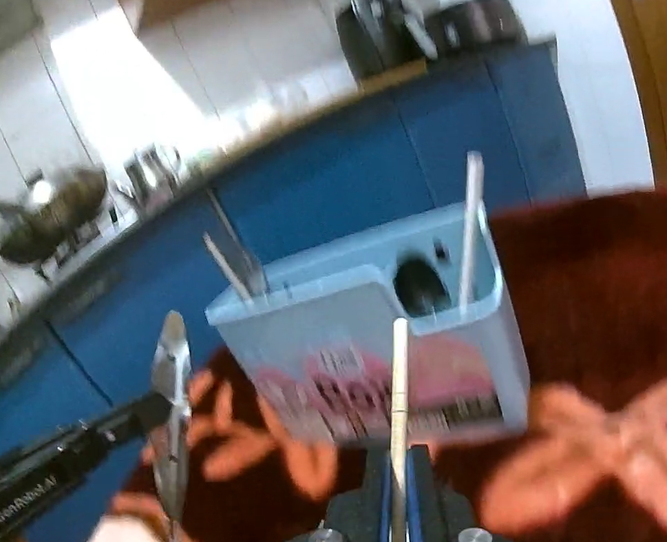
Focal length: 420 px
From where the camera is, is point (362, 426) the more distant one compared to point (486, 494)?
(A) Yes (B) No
A
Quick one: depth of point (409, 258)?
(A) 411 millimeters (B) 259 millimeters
B
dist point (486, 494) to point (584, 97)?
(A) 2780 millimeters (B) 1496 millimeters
B
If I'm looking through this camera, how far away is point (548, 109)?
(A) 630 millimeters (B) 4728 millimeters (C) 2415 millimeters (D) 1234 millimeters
D
